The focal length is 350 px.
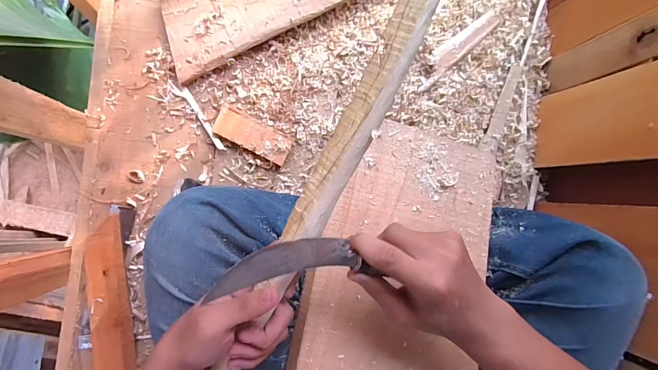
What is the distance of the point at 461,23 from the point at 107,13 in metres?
0.55

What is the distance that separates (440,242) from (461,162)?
16.6 cm

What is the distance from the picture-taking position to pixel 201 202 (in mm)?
314

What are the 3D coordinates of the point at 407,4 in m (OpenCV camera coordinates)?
(0.044, -0.103, 0.203)

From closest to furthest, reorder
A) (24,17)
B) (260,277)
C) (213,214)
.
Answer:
(260,277) < (213,214) < (24,17)

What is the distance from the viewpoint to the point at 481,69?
1.905ft

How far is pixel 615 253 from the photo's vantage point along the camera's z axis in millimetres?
377

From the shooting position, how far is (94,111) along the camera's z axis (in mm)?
504

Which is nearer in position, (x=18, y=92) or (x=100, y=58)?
(x=18, y=92)

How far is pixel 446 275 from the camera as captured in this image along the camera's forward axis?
0.26 metres

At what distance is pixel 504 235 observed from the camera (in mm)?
420

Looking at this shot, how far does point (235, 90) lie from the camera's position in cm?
53.4

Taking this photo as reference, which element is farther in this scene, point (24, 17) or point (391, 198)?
point (24, 17)

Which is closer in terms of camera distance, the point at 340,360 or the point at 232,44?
the point at 340,360

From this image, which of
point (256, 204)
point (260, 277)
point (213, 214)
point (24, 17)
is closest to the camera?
point (260, 277)

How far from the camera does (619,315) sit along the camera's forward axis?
0.37m

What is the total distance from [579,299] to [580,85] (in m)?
0.32

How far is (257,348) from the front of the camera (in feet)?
0.88

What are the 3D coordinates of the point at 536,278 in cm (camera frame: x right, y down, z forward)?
(22.0, 10.0, 38.7)

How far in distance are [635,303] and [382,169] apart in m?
0.29

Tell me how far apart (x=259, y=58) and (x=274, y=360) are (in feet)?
1.39

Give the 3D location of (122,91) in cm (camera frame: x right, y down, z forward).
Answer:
(-31.0, -13.9, 51.0)

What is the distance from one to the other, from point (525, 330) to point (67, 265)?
1.888 ft
